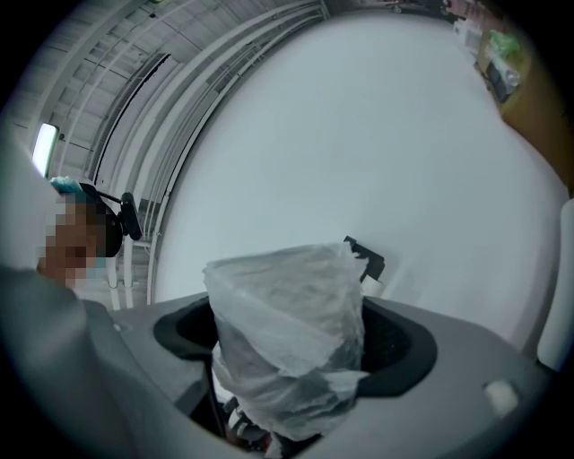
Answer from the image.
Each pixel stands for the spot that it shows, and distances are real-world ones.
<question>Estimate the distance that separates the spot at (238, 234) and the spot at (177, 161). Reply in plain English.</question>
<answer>Measured in 3D, the distance from the spot at (238, 234) to the spot at (177, 161) is 125.9cm.</answer>
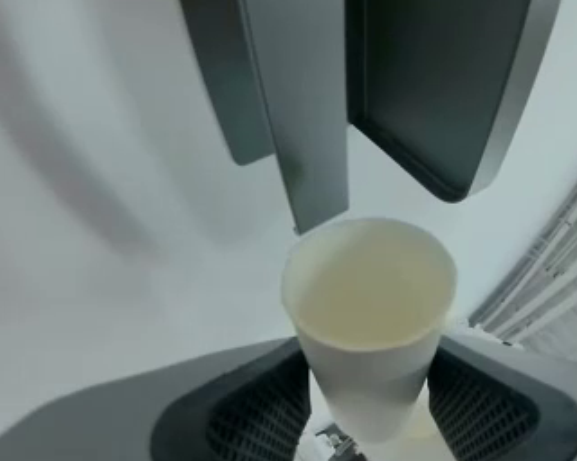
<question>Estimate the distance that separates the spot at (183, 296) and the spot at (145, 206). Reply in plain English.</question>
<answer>Measured in 3D, the distance from the spot at (183, 296) to the spot at (145, 206) is 10.5cm.</answer>
